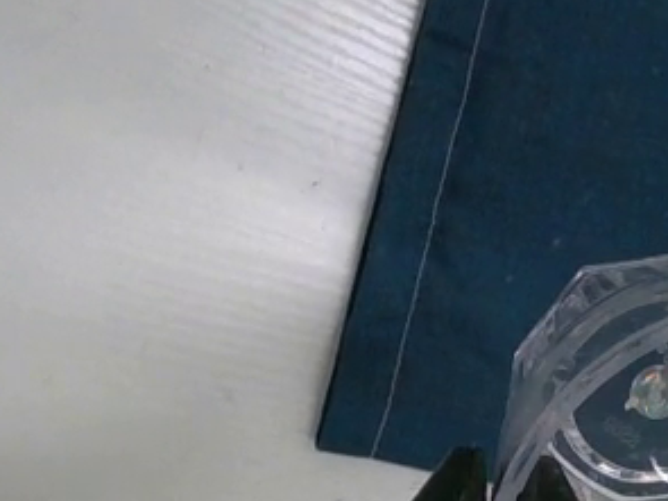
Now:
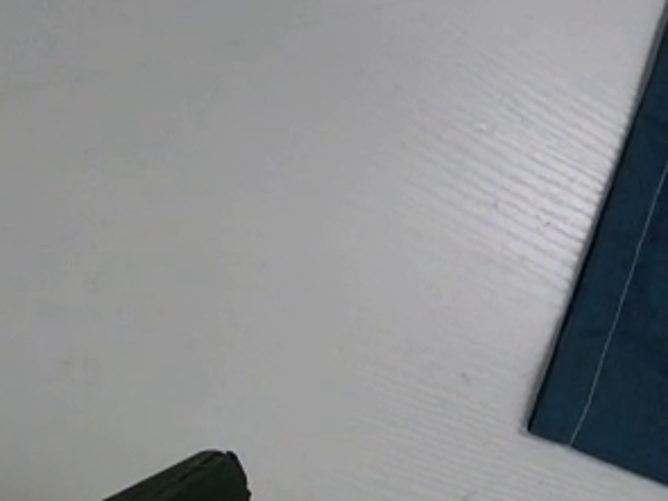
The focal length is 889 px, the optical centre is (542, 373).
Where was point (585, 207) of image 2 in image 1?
[363, 158]
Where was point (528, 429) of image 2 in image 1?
[316, 444]
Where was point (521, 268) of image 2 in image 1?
[287, 246]
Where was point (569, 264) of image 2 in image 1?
[349, 232]
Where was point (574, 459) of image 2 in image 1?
[379, 470]
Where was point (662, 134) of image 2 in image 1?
[455, 55]
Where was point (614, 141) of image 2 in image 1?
[393, 69]
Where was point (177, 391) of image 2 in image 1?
out of view
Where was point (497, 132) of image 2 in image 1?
[228, 70]
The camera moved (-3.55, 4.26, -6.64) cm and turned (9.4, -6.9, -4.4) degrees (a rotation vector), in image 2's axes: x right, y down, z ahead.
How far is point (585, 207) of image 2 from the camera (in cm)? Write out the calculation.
Same point in image 1: (363, 158)
Lens distortion: small
Without the rotation = (363, 158) rotated by (-9.4, 6.9, 4.4) degrees = (486, 302)
Disparity in x = 486 - 585 = -99 px
Pixels from centre = 486 - 542 = -56 px
Depth = (focal length · move right - pixels from centre · move ahead) / disparity = (889 · (-3.55) - (-56) · (-6.64)) / (-99) = (-3155.95 - 371.84) / (-99) = -3527.79 / (-99) = 35.6 cm
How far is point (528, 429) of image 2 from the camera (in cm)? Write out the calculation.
Same point in image 1: (316, 444)
Lens distortion: small
Without the rotation = (316, 444) rotated by (-9.4, 6.9, 4.4) degrees = (413, 577)
Disparity in y = 577 - 429 = 148 px
Pixels from centre = 577 - 373 = 204 px
Depth = (focal length · move down - pixels from centre · move ahead) / disparity = (889 · 4.26 - 204 · (-6.64)) / 148 = (3787.14 - (-1354.56)) / 148 = 5141.7 / 148 = 34.7 cm
